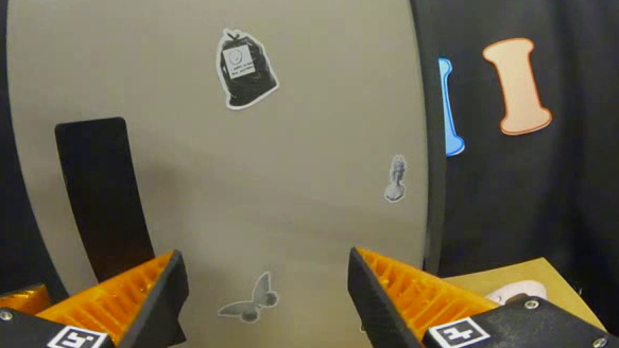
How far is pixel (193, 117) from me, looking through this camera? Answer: 16.2 centimeters
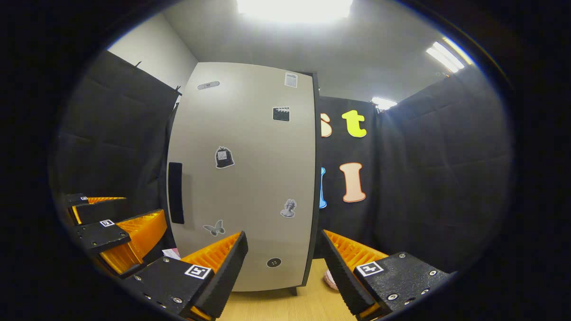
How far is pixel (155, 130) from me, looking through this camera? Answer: 73.2 centimeters
